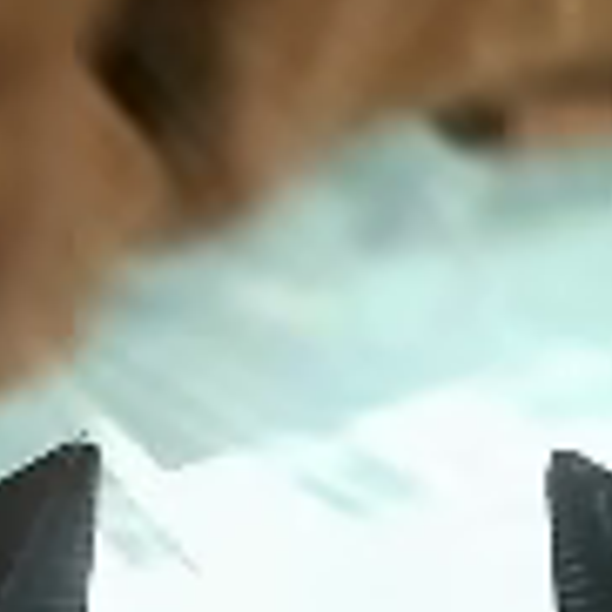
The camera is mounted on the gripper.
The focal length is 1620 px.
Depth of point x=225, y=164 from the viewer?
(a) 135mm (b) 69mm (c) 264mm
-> c
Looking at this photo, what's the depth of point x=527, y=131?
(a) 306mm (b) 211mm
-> a
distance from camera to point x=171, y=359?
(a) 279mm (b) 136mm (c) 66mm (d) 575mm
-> a
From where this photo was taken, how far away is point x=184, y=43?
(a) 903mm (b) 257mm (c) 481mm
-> b
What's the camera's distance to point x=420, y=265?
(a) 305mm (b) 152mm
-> a
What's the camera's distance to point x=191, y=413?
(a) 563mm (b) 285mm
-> b
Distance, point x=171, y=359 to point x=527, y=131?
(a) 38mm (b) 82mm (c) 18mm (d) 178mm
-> b
